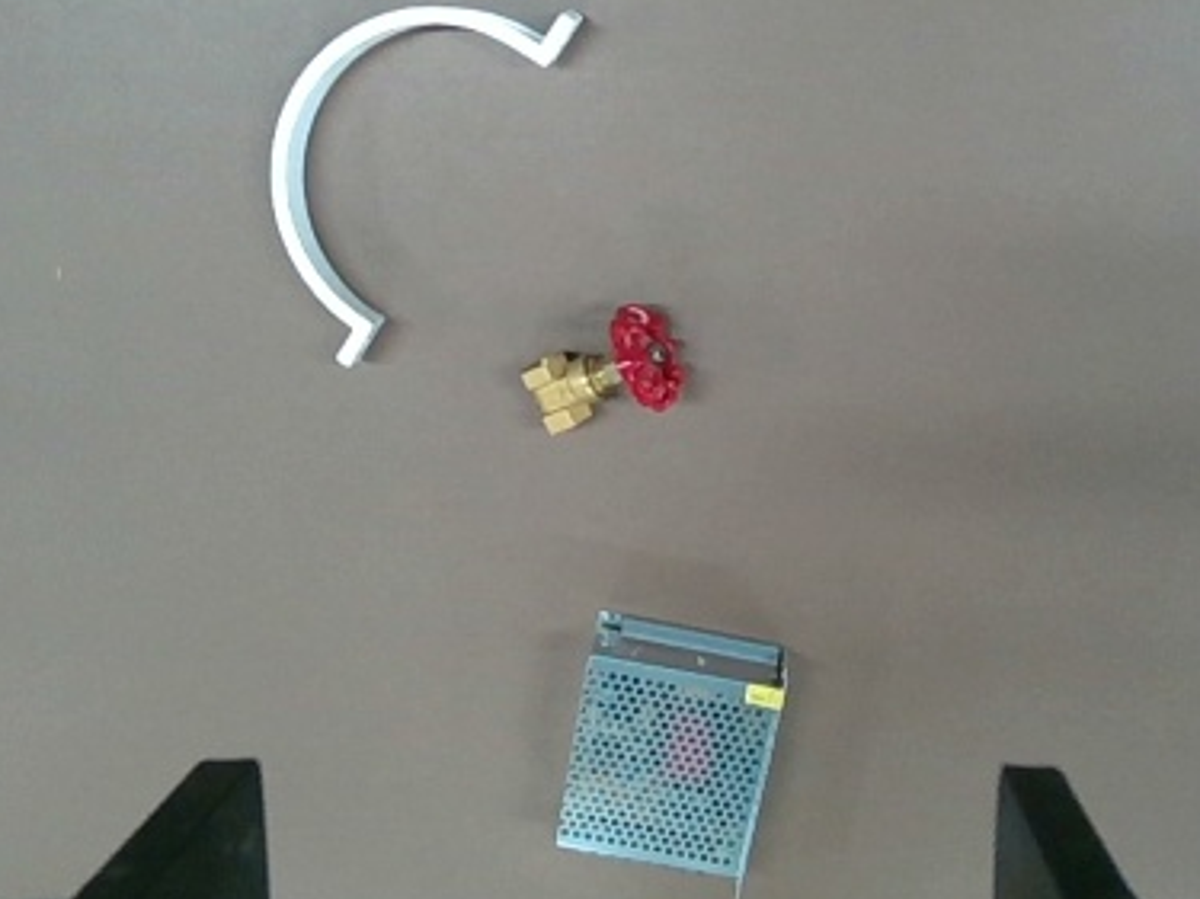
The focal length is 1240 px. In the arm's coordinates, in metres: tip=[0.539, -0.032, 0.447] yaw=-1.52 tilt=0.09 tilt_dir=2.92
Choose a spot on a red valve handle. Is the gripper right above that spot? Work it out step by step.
Red valve handle: pixel (644, 350)
Where the gripper would land: (710, 328)
Gap right in the picture ~ -0.029 m
Gap up in the picture ~ -0.004 m
Picture right, in the arm's axes = (cos(yaw), sin(yaw)) = (cos(-1.52), sin(-1.52)) = (0.051, -0.999)
Picture up, in the arm's axes = (-sin(yaw), cos(yaw)) = (0.999, 0.051)
Move = gap right * picture right + gap up * picture up = -0.029 * (0.051, -0.999) + (-0.004) * (0.999, 0.051) = (-0.005, 0.029) m
Goal = tip + move = (0.539, -0.032) + (-0.005, 0.029) = (0.534, -0.003) m
Distance to move = sqrt((-0.005)**2 + 0.029**2) = 0.029 m
Lined up (within 0.02 m)? 0.029 >= 0.02, so no
